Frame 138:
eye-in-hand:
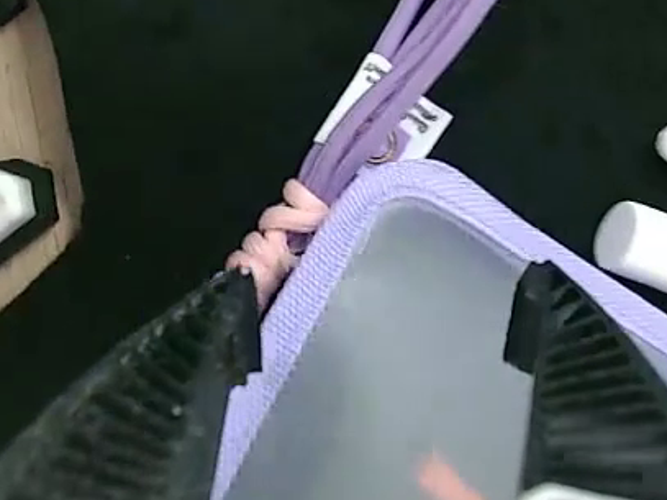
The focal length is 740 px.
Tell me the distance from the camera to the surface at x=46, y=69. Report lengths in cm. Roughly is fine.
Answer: about 20 cm
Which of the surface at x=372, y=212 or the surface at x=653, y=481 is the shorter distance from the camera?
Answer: the surface at x=653, y=481
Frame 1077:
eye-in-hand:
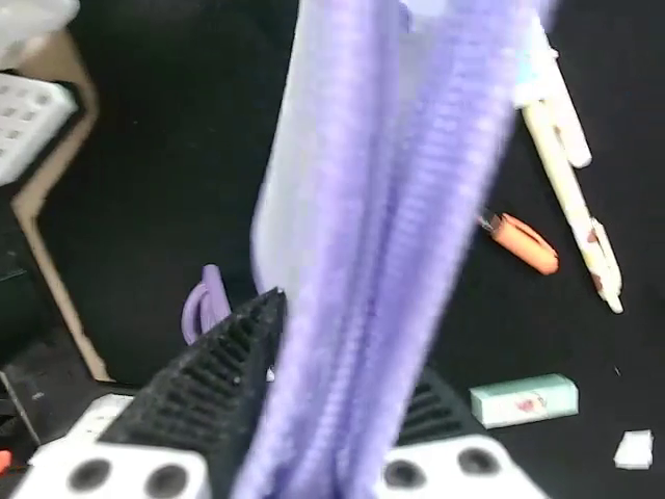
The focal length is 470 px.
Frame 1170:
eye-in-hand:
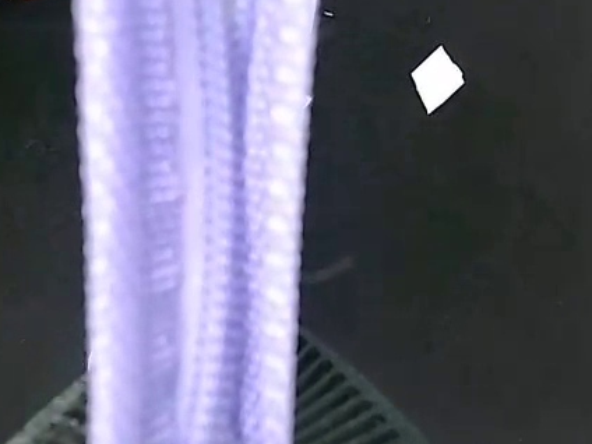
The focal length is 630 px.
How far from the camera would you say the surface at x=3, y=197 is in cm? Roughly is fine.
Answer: about 25 cm
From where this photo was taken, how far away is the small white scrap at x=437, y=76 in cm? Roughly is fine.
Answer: about 30 cm
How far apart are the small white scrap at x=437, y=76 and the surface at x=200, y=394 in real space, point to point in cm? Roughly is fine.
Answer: about 24 cm
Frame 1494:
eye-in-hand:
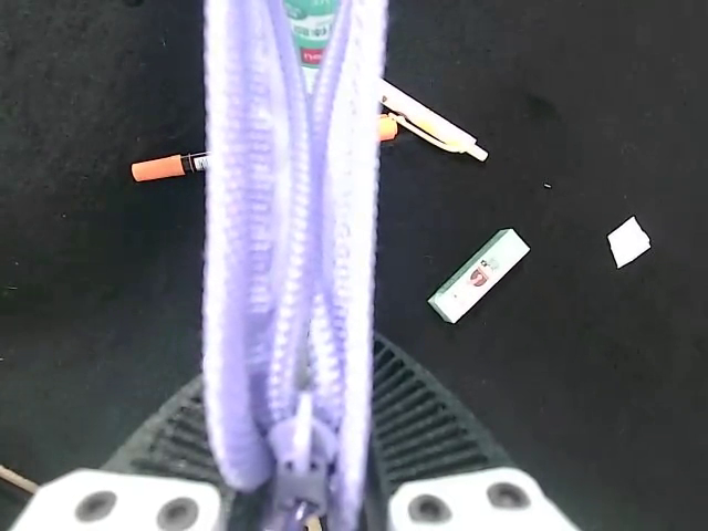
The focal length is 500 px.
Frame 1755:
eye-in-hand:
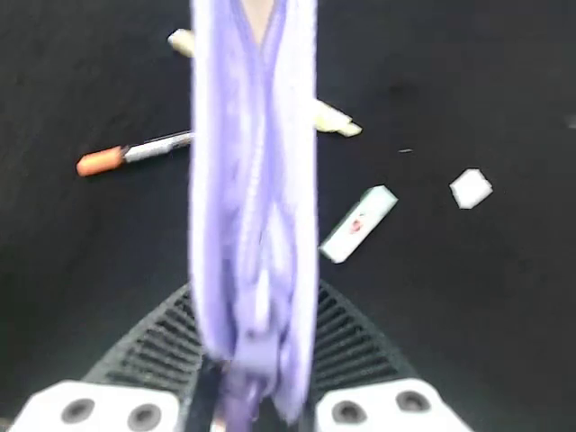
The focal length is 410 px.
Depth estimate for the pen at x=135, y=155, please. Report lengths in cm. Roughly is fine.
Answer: about 28 cm
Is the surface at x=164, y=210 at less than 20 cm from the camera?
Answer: no
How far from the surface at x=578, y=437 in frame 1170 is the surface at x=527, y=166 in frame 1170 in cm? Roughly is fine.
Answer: about 14 cm
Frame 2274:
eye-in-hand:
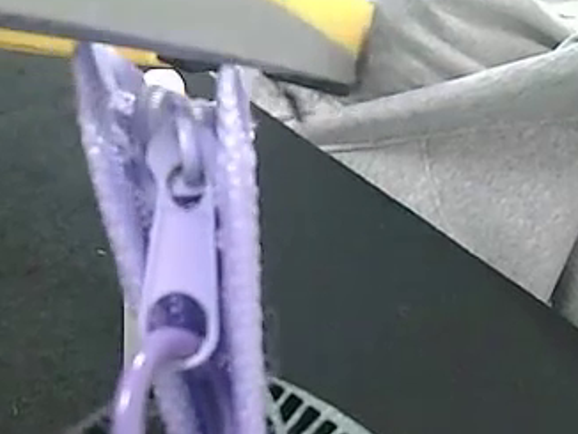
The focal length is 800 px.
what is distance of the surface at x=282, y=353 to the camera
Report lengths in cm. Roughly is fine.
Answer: about 39 cm
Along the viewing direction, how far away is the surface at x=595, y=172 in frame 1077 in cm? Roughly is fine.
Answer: about 28 cm
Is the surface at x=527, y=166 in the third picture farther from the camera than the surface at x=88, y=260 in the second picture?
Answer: yes
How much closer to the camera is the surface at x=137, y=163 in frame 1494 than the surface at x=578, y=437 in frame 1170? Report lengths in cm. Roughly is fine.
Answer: 6 cm
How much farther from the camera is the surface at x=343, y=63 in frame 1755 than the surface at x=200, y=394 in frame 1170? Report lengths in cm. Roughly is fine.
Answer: 22 cm
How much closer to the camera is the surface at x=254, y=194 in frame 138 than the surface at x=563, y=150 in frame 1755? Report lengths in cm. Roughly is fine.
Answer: 12 cm
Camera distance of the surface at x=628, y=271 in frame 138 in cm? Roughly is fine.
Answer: about 20 cm
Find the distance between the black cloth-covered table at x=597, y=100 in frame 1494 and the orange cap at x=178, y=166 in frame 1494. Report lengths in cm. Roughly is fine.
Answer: about 24 cm
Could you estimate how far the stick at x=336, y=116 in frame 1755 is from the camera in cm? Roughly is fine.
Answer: about 30 cm
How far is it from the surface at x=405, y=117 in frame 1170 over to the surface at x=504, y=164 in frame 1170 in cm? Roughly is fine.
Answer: about 6 cm
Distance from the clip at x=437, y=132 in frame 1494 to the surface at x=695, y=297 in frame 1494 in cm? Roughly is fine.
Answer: about 19 cm
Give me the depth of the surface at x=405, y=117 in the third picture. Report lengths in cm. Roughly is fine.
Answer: about 30 cm
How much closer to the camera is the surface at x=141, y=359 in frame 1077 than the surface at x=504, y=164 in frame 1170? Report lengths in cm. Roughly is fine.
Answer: 5 cm
